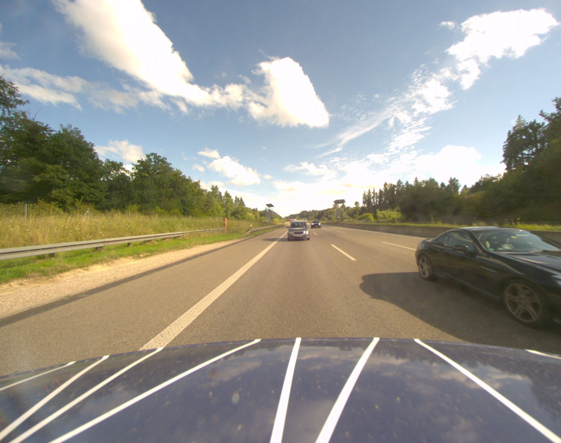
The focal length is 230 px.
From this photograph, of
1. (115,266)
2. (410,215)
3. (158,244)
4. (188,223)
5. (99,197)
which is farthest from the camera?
(410,215)

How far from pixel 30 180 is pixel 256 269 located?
43.7m

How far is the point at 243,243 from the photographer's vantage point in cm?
1915

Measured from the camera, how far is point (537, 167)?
27.5 m

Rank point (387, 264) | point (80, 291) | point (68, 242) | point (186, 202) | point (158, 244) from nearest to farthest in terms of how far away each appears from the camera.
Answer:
1. point (80, 291)
2. point (387, 264)
3. point (68, 242)
4. point (158, 244)
5. point (186, 202)

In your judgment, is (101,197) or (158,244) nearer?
(158,244)

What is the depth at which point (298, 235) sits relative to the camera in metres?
18.0

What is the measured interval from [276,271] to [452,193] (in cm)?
6212

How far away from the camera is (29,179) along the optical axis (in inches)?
1384

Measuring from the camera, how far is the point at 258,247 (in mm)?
15756

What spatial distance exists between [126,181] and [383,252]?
192 feet

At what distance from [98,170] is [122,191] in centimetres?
1296

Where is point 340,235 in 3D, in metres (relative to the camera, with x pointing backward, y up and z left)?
(-23.96, -1.48, -6.48)

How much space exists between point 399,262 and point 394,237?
1395 centimetres

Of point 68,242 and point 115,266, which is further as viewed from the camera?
point 68,242

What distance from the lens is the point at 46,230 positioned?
11691 mm

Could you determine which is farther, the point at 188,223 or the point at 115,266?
the point at 188,223

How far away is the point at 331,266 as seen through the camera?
8.24 m

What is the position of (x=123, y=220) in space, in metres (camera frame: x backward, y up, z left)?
(-20.38, 0.07, 12.92)

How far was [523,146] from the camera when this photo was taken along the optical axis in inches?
2807

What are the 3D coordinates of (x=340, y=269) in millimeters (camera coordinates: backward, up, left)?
(-7604, -1623, -2038)

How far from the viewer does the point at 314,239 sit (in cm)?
1953

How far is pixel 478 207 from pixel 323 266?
52.9 metres
